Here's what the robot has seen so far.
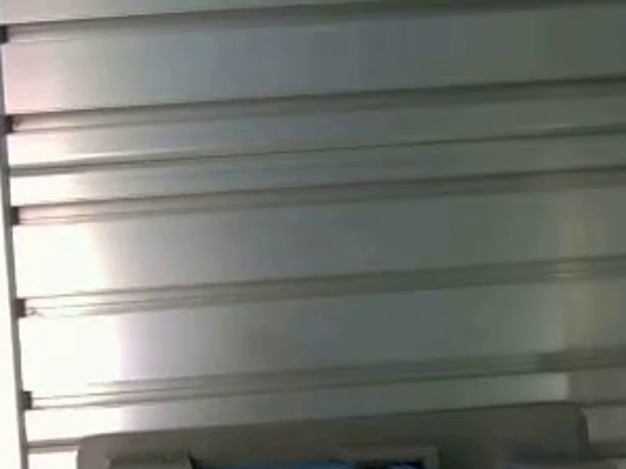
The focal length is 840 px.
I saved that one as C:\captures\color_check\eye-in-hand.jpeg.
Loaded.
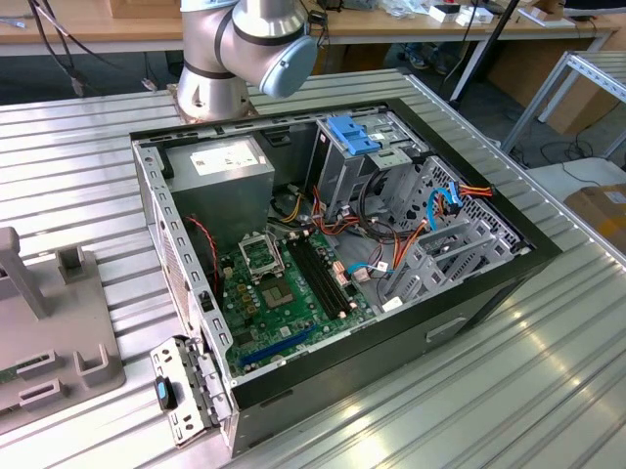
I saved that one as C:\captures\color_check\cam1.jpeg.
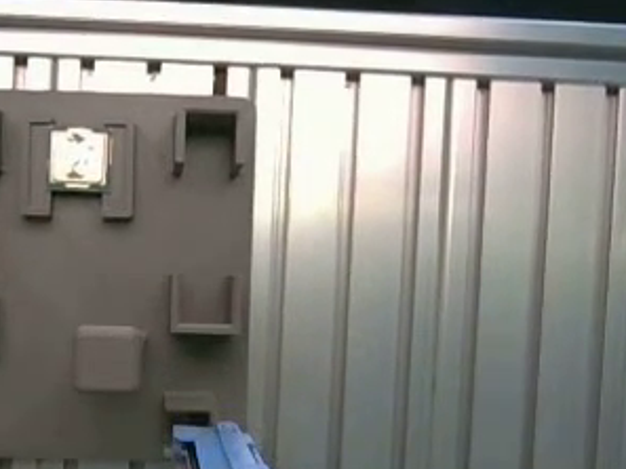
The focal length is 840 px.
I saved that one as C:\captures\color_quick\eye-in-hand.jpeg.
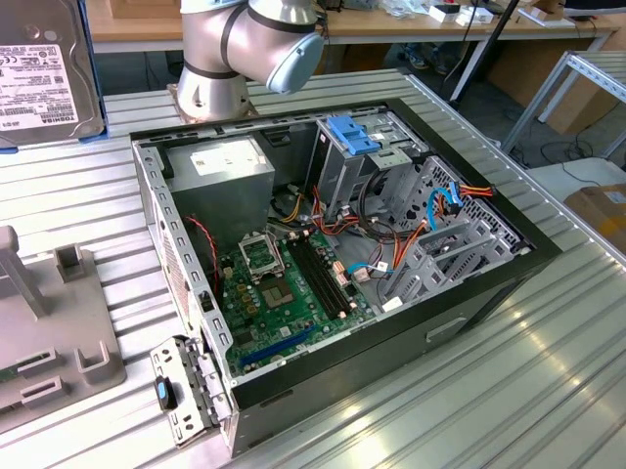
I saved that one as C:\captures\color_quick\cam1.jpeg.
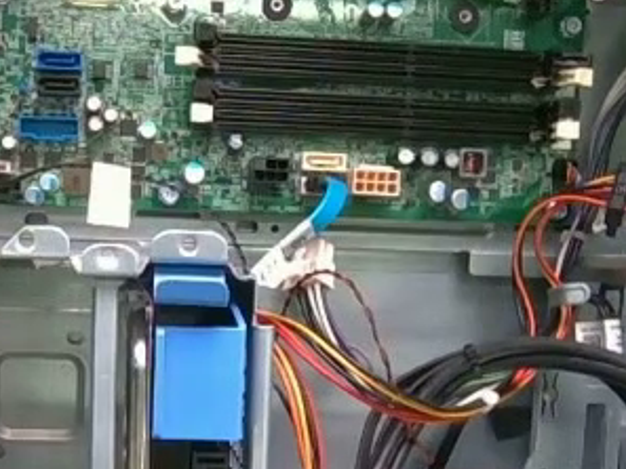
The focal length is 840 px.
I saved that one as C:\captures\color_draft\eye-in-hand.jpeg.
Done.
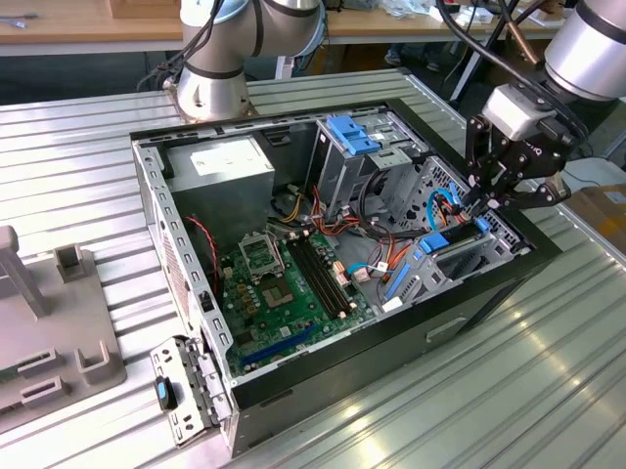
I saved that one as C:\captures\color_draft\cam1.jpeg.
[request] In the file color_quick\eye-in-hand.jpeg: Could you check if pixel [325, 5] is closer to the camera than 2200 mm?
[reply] yes
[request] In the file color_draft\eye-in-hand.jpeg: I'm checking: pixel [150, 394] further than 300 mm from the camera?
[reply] no
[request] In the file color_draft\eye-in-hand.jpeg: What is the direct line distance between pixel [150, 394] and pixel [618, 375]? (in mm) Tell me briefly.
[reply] Straight line: 164 mm.
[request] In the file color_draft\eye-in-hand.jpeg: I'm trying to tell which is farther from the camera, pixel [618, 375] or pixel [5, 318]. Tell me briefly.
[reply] It would be pixel [5, 318].
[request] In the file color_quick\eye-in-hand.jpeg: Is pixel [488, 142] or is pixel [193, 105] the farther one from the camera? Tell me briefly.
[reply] Pixel [488, 142].
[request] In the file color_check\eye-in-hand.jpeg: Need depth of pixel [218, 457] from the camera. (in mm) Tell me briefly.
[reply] 339 mm.
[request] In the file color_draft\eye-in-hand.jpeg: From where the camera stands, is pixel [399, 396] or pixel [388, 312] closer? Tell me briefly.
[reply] Pixel [399, 396].
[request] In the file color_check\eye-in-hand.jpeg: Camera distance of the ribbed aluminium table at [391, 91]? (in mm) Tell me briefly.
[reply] About 379 mm from the camera.
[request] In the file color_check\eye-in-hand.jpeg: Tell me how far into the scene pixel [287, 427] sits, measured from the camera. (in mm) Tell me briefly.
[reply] Looks like 348 mm.
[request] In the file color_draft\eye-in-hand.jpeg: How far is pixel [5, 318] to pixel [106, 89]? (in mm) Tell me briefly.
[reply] It comes to 101 mm.
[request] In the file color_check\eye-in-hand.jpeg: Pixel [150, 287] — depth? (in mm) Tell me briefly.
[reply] Somewhere near 350 mm.
